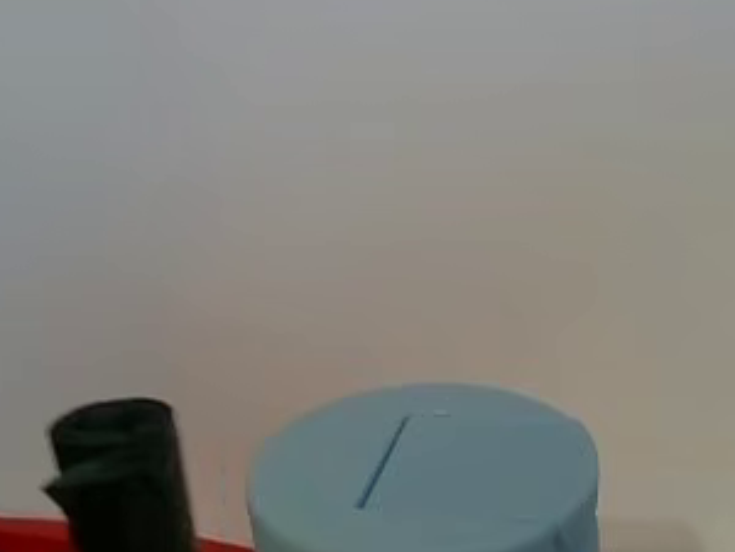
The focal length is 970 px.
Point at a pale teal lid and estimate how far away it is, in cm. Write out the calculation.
Location: (425, 513)
Endpoints: (257, 545), (597, 536)
Apparent size = sqrt((597 - 257)^2 + (545 - 536)^2) = 340 px
True size ≈ 4.1 cm
Depth = focal length * true size / apparent size = 970 * 4.1 / 340 = 11.7 cm
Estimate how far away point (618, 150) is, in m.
0.417
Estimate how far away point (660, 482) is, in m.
0.427
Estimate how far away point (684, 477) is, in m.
0.424
